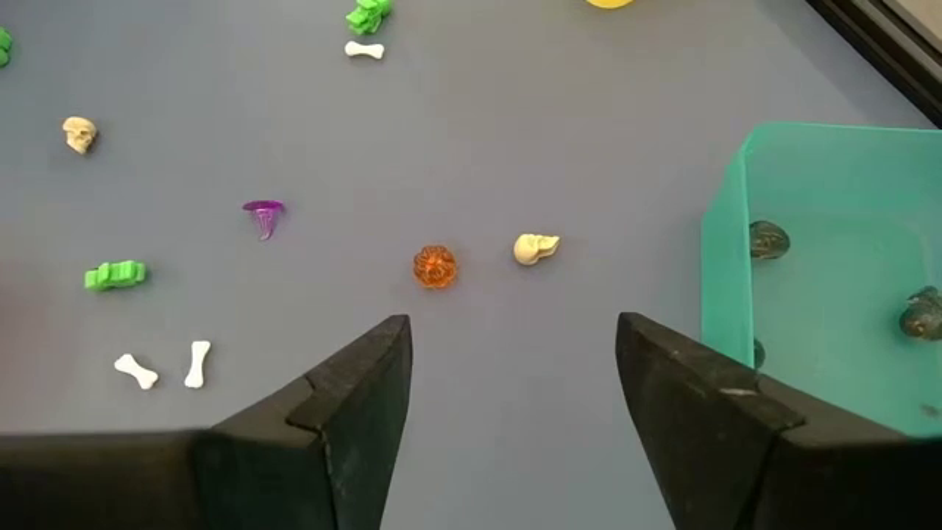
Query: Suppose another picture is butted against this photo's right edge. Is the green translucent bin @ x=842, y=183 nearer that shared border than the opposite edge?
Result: yes
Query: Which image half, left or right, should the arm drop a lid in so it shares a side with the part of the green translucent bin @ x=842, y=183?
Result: right
